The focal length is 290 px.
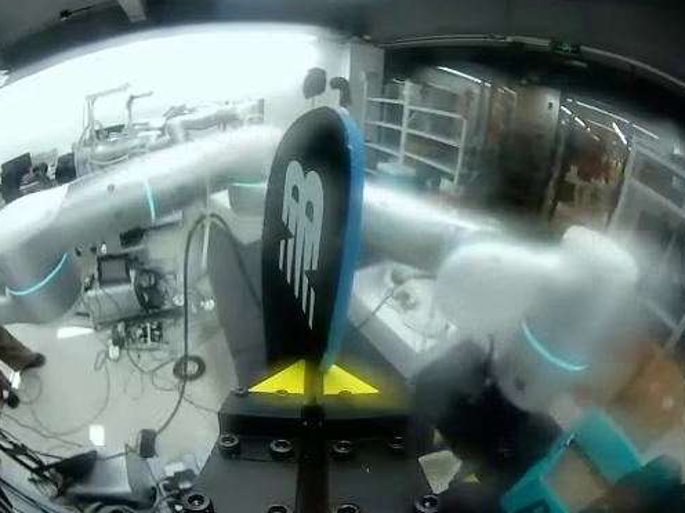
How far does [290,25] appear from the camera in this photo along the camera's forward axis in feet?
11.500

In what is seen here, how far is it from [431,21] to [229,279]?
4.367 m

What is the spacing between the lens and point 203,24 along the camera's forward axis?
283.0 cm

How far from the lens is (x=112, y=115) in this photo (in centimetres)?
255.1

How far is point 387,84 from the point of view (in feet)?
15.660

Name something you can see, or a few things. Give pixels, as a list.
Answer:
- black insole (307,239)

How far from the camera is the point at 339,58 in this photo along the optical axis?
4218 mm

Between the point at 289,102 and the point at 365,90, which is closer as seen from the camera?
the point at 289,102

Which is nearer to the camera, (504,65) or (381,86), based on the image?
(504,65)

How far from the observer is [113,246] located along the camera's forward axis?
5.362ft

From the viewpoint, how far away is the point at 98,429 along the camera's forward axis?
3.037ft

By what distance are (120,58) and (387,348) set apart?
15.110 feet

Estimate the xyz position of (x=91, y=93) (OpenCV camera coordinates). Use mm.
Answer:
(-1595, -1076, 1127)

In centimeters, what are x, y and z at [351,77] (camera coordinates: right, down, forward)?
(21.8, -315.8, 447.3)

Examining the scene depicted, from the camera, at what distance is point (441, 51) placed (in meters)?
3.885

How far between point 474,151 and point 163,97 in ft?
13.679

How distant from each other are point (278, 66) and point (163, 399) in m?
4.558
